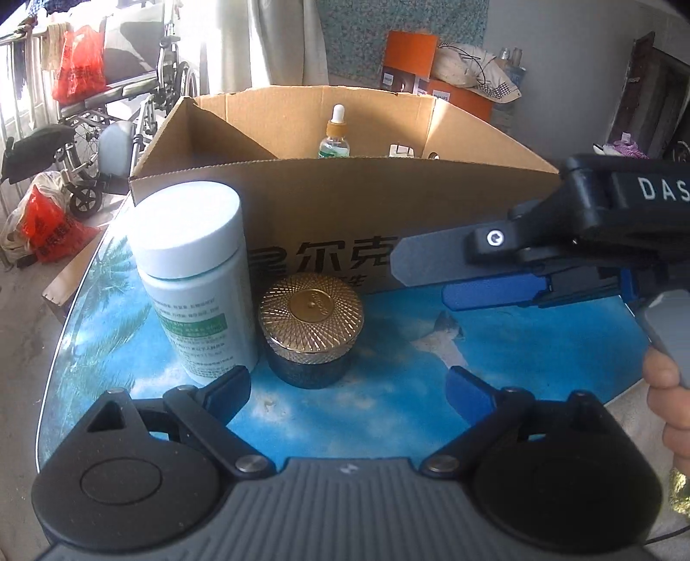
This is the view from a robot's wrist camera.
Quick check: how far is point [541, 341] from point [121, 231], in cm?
It's about 42.0 cm.
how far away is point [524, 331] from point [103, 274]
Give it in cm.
Estimated: 37.7 cm.
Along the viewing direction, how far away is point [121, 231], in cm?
The depth is 27.4 cm.
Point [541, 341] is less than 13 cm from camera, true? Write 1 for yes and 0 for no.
0
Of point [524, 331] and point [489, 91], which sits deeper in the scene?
It would be point [489, 91].
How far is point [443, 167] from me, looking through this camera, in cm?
Roughly 17.8 cm.
